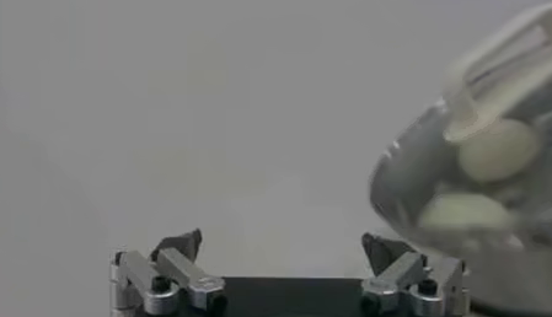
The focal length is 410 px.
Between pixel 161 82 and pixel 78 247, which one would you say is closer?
pixel 161 82

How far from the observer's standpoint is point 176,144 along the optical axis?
518 mm

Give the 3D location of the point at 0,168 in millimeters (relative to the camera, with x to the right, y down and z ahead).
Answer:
(-370, 14, 531)

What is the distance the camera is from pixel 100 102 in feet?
1.656

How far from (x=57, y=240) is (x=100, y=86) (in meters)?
0.228

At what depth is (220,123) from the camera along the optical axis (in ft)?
1.674

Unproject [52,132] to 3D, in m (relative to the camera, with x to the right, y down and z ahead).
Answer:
(-0.292, -0.034, 0.516)

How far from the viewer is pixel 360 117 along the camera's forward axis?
0.507m

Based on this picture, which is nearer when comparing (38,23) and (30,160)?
(38,23)

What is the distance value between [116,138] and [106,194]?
8.0 cm

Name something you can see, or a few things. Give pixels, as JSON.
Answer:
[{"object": "steamer", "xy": [536, 268]}]

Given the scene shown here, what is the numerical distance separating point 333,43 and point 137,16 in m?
0.240

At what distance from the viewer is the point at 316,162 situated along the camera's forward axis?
52.3 centimetres

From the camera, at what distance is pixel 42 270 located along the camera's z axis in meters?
0.573

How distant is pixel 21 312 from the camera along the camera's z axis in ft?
1.943

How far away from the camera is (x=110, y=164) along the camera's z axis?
0.526 m

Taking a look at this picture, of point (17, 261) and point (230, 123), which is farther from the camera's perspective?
point (17, 261)

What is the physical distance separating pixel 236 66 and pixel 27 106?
0.276 m
